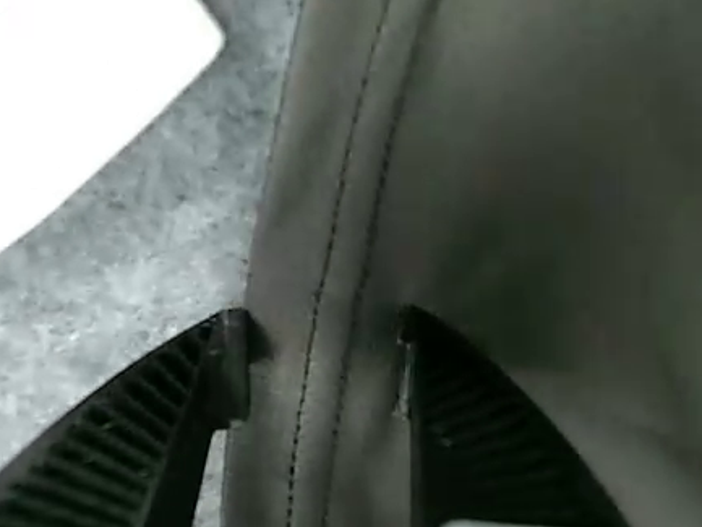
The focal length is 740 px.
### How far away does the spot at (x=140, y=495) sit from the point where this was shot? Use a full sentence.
Along the camera's viewing axis, the spot at (x=140, y=495) is 8.8 centimetres out.

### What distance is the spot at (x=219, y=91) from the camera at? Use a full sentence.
The z-distance from the camera to the spot at (x=219, y=91) is 9.9 centimetres.

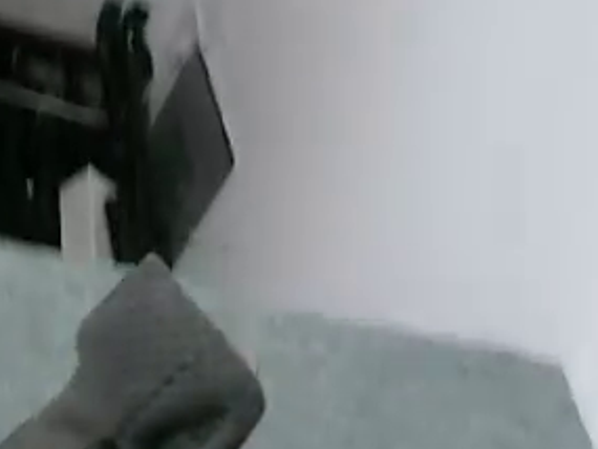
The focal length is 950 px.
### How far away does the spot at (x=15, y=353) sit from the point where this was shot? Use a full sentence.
Along the camera's viewing axis, the spot at (x=15, y=353) is 44.7 centimetres out.

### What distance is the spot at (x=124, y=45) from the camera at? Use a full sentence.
The z-distance from the camera to the spot at (x=124, y=45) is 145.6 centimetres.

